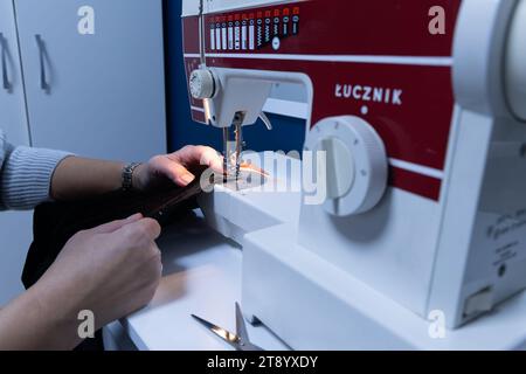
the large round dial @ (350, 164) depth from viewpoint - 43 cm.
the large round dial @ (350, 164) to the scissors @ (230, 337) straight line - 16 cm.
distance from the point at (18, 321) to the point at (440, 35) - 35 cm.
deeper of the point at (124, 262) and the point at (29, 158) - The point at (29, 158).
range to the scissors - 48 cm.
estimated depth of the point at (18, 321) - 45 cm.
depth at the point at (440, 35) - 39 cm.
